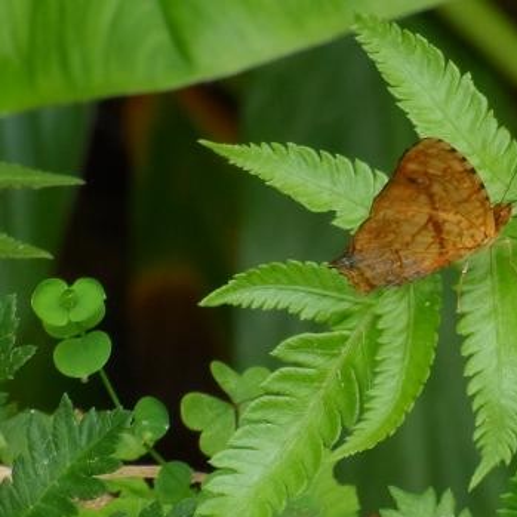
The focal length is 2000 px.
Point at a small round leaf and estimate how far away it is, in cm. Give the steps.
Pixel: (82, 354)
Opposite edges: (57, 366), (110, 342)
Size in pixels = √((110 − 57)² + (366 − 342)²) = 58 px
Actual size ≈ 1.1 cm
Depth = focal length × actual size / size in pixels = 2000 × 1.1 / 58 = 37.9 cm
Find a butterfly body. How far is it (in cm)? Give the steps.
Pixel: (422, 219)
Opposite edges: (350, 282), (476, 174)
Size in pixels = √((476 − 350)² + (282 − 174)²) = 166 px
Actual size ≈ 3.1 cm
Depth = focal length × actual size / size in pixels = 2000 × 3.1 / 166 = 37.3 cm
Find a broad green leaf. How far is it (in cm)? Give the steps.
Pixel: (499, 345)
Opposite edges: (482, 479), (514, 218)
Size in pixels = √((514 − 482)² + (479 − 218)²) = 263 px
Actual size ≈ 4.8 cm
Depth = focal length × actual size / size in pixels = 2000 × 4.8 / 263 = 36.5 cm
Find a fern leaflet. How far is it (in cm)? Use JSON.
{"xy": [277, 448], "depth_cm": 34.3}
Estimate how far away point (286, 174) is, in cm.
37.3
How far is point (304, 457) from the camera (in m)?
0.344
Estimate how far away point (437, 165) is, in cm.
35.9
